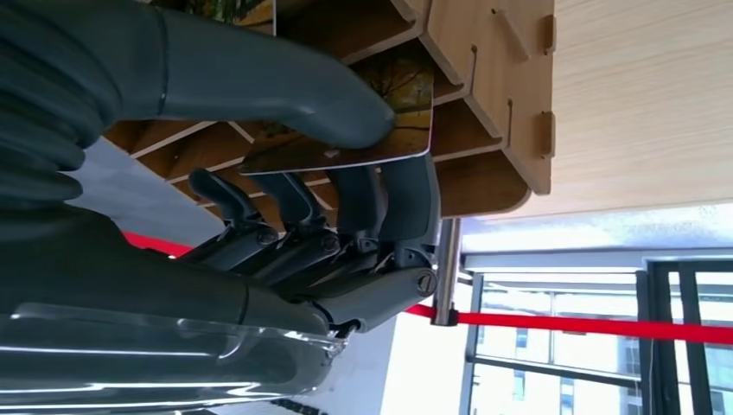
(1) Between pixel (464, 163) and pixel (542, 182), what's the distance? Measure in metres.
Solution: A string stretched from pixel (464, 163) to pixel (542, 182) would measure 0.047 meters.
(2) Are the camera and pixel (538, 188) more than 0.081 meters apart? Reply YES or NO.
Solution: YES
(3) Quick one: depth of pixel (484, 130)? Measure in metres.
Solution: The photo places pixel (484, 130) at a depth of 0.190 meters.
